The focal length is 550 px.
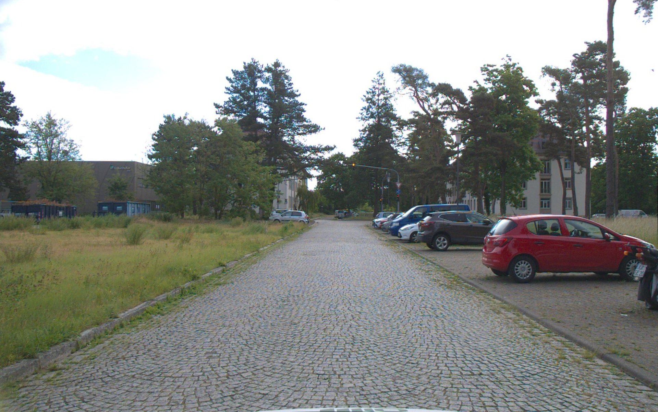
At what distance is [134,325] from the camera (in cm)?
815

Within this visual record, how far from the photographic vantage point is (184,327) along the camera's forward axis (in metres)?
7.81

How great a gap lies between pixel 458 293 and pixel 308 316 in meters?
3.89

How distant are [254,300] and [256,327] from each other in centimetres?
240

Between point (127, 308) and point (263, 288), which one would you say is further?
point (263, 288)

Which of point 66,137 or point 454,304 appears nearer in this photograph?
point 454,304

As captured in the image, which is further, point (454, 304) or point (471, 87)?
point (471, 87)

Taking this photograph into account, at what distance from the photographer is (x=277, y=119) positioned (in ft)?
246

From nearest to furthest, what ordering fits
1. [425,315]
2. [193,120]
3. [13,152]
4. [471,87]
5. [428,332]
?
1. [428,332]
2. [425,315]
3. [193,120]
4. [471,87]
5. [13,152]

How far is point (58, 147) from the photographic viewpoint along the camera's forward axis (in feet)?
256

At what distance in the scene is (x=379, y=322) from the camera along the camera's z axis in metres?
7.70

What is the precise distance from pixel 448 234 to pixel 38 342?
18721mm

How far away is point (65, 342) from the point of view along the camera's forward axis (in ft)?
21.0

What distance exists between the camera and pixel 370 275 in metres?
13.3

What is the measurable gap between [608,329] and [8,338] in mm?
7432

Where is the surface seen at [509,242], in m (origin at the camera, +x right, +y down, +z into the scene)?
(3.90, 0.84, 12.36)

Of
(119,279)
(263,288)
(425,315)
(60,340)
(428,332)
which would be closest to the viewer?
(60,340)

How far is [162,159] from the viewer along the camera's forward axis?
52.4 m

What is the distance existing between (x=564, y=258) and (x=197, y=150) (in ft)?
148

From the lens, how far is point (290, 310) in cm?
880

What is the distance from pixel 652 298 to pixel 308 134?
69.6 meters

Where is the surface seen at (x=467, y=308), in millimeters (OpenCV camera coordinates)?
(2181, 1649, 9069)

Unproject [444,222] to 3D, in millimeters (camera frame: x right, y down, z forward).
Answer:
(4538, 797, 22776)
